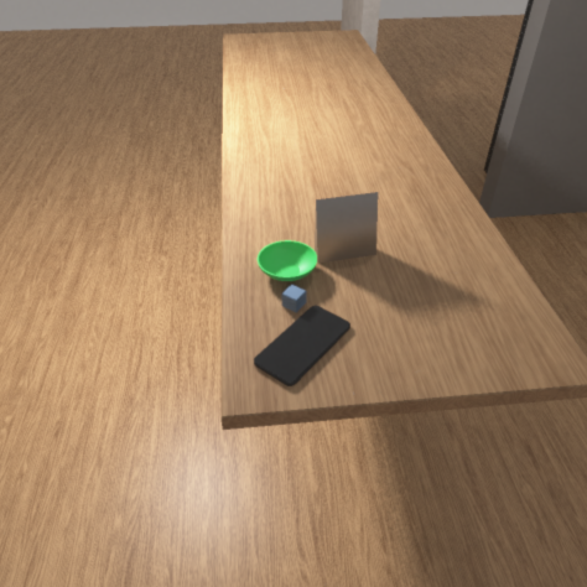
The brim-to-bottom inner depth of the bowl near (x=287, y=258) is 2.8cm.
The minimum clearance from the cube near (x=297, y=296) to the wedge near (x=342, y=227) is 9.9cm.
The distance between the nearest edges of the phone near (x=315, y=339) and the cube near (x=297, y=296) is 1.3cm.
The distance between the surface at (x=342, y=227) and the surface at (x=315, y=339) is 22.7cm.
